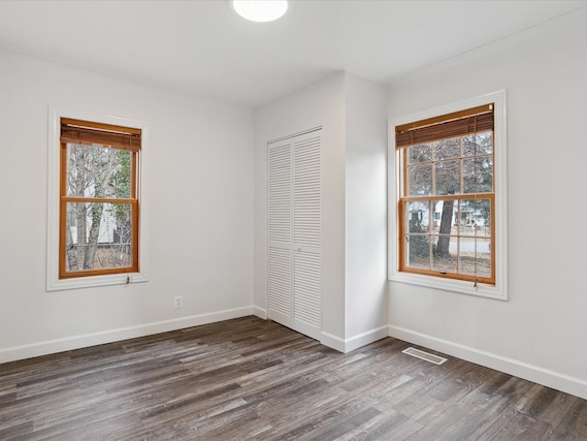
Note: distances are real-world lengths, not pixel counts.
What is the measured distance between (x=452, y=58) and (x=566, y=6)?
2.76 feet

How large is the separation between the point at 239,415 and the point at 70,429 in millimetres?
1010

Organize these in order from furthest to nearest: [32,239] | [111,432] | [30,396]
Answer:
[32,239]
[30,396]
[111,432]

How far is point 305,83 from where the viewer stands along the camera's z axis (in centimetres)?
366

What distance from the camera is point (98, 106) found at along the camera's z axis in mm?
3372

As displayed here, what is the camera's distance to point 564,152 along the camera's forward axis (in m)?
2.61

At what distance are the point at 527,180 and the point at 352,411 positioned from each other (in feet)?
7.10

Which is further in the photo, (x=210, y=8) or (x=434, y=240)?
(x=434, y=240)

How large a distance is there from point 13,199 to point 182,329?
2035 millimetres

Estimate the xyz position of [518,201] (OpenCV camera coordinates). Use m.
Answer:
(1.77, -0.15, 2.83)

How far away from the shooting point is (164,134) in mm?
3794

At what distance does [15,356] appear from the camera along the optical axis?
2.96m

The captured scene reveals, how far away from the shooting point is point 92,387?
8.42 feet

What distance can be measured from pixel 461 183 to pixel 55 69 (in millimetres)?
3835

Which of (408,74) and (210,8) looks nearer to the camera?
(210,8)

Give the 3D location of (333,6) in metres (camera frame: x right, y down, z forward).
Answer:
(0.27, -1.43, 2.38)

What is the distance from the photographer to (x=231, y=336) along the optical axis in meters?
3.71

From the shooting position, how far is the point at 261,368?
296 cm

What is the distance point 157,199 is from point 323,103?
79.3 inches

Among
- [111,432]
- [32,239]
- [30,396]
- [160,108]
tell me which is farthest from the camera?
[160,108]

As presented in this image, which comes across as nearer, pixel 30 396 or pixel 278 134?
pixel 30 396

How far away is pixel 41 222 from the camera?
10.1 feet

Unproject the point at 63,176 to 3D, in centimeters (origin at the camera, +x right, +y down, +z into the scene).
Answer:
(-217, -42, 325)
